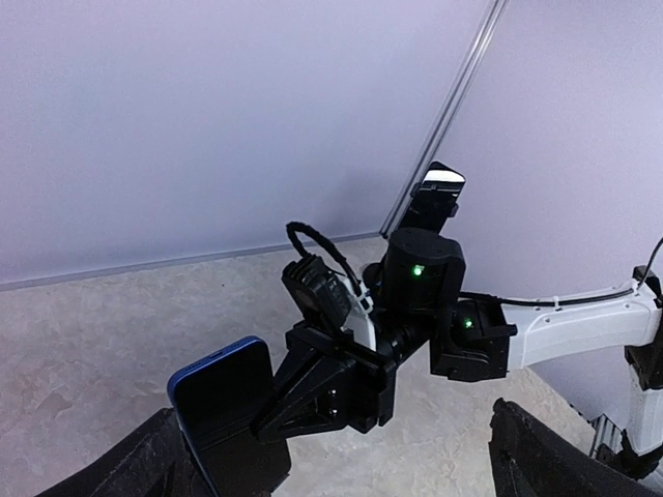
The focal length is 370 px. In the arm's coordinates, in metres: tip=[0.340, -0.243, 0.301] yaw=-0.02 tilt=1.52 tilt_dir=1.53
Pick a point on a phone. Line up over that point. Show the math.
Phone: at (218, 393)
Spot straight below the gripper: below the image
Offset right in the image ≈ -0.036 m
Offset up in the image ≈ 0.076 m
Image right, in the arm's axes = (cos(yaw), sin(yaw)) = (cos(-0.02), sin(-0.02)) = (1.000, -0.020)
Image up, in the arm's axes = (-sin(yaw), cos(yaw)) = (0.020, 1.000)
Move = offset right · image right + offset up · image up = -0.036 · (1.000, -0.020) + 0.076 · (0.020, 1.000) = (-0.034, 0.077) m
Target = tip + move = (0.340, -0.243) + (-0.034, 0.077) = (0.306, -0.166) m
Length of the move = √((-0.034)² + 0.077²) = 0.084 m
Lined up before moving (within 0.02 m)? 0.084 ≥ 0.02, so no
